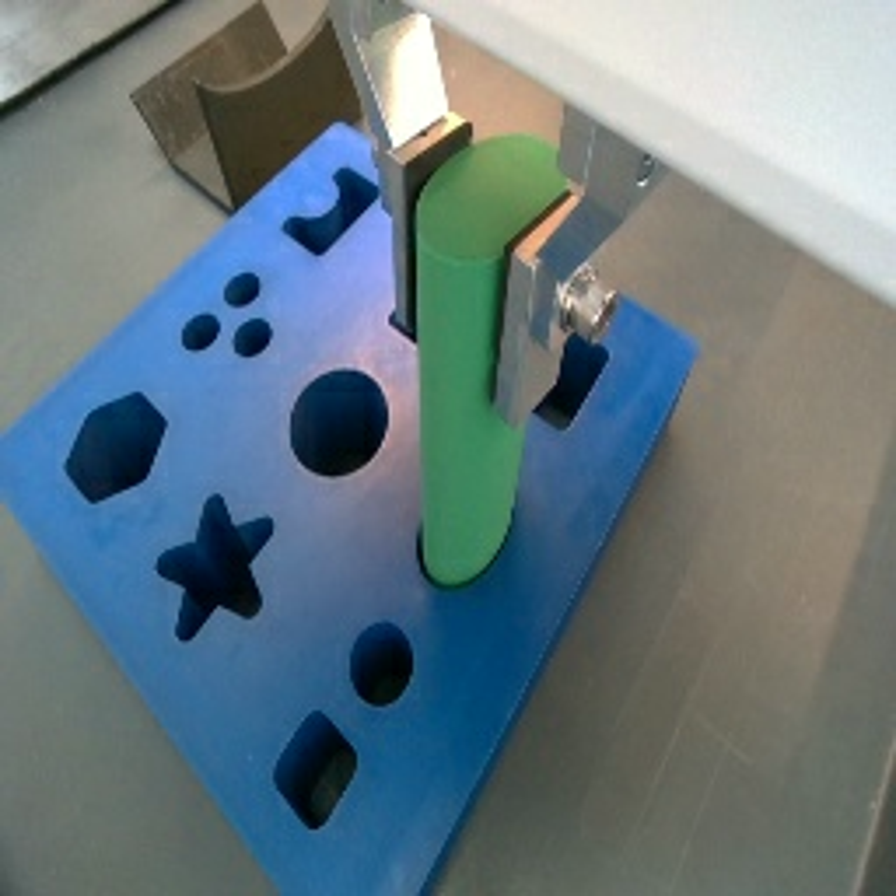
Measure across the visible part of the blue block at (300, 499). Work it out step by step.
Physical span ≈ 23.0 cm
Opposite edges: (80, 365), (546, 650)
Apparent span = √((546 − 80)² + (650 − 365)²) = 546 px
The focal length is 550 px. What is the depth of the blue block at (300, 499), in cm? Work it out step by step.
Distance = focal length × physical span / apparent span = 550 × 23.0 / 546 = 23.2 cm
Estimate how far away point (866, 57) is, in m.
0.06
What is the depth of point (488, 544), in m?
0.20
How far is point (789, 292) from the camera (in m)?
0.33
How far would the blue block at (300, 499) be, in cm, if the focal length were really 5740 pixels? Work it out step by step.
Distance = focal length × physical span / apparent span = 5740 × 23.0 / 546 = 241.8 cm
